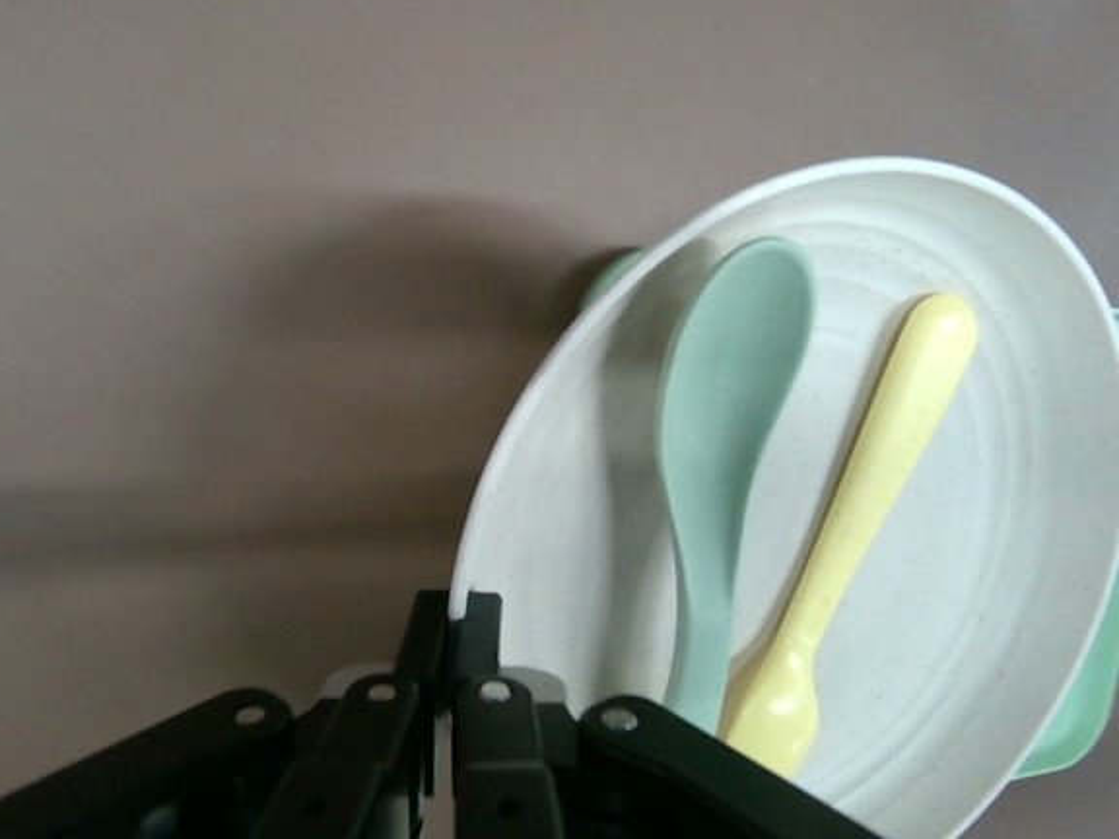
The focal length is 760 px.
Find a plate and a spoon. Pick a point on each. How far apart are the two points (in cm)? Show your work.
Plate: at (952, 653), depth ~ 21.3 cm
Spoon: at (776, 717), depth ~ 19.1 cm
Difference across the image ~ 5.9 cm
Depth difference = 21.3 - 19.1 = 2.2 cm
Total distance = sqrt(difference across the image**2 + depth difference**2) = sqrt(5.9**2 + 2.2**2) = 6.3 cm
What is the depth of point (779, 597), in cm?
19.7
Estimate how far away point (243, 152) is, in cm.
23.1
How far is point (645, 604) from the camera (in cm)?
18.6
